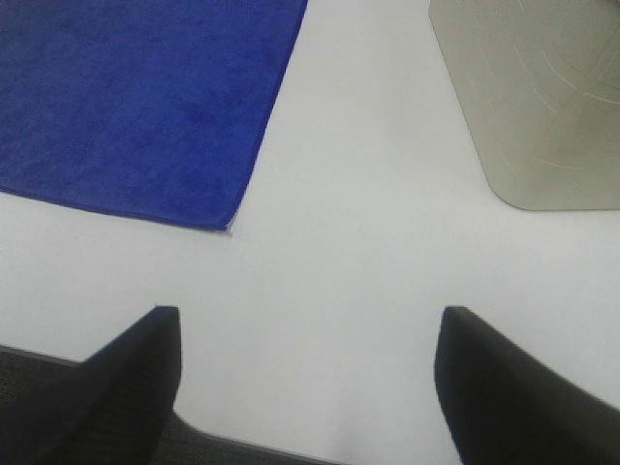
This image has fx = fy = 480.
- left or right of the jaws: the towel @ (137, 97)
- Left.
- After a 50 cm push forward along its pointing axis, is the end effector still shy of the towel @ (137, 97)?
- No.
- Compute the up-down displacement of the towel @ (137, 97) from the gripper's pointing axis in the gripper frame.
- Up: 1.3 cm.
